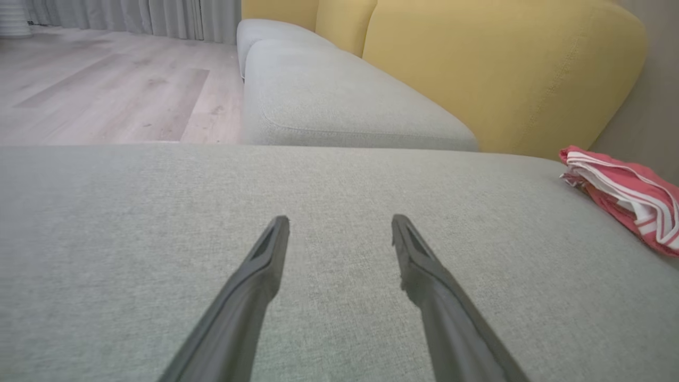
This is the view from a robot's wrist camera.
pixel (176, 33) z-depth:
2.86 m
pixel (193, 119) camera range:
1.21 m
camera range to pixel (197, 105):
1.36 m
pixel (172, 57) distance from lens:
2.11 m
distance from camera to pixel (218, 48):
2.70 m
larger camera distance pixel (160, 93) or pixel (85, 234):
Pixel (160, 93)
